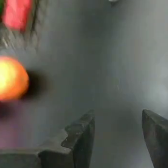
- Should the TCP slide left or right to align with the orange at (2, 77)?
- Left
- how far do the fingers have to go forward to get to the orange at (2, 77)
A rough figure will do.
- 142 mm
